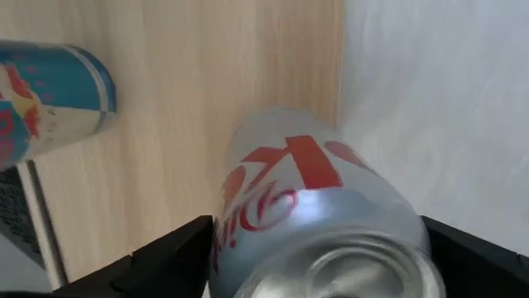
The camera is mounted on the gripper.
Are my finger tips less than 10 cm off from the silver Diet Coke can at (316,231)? yes
